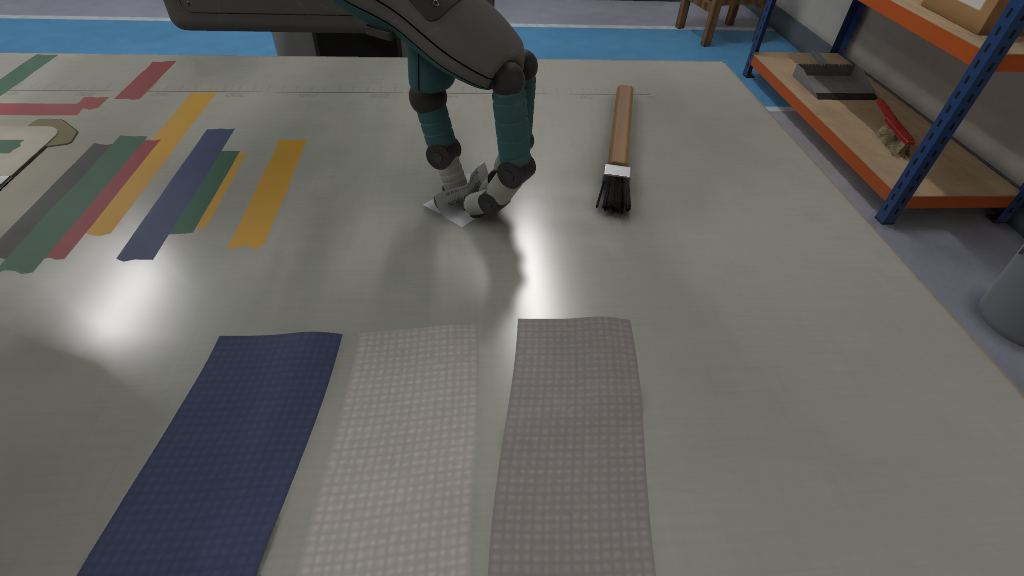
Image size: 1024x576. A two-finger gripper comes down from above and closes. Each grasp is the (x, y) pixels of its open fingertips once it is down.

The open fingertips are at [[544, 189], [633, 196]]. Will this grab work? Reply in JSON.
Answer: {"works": false, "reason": "slips"}

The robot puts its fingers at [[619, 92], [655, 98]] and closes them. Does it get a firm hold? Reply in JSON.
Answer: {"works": false, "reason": "off_balance"}

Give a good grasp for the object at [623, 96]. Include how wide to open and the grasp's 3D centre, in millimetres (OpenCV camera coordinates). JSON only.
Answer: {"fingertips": [[591, 141], [645, 148]], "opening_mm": 34, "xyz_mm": [68, -91, 343]}

